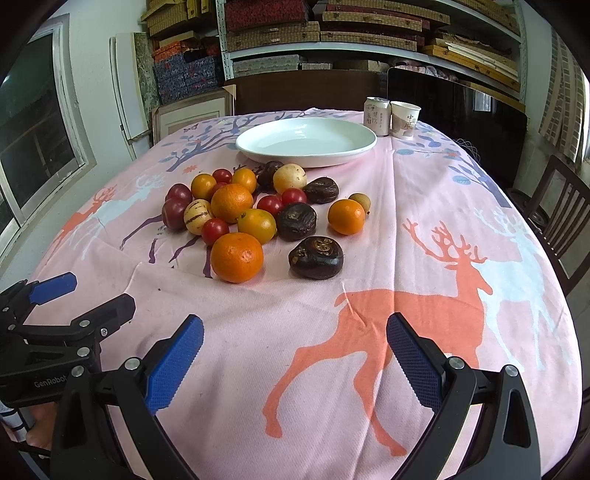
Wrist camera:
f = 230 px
closer to viewer point x=194, y=340 vs point x=173, y=89 = point x=194, y=340
farther from viewpoint point x=415, y=215 vs point x=320, y=279 = point x=415, y=215
point x=443, y=188 z distance from camera (meters) = 0.274
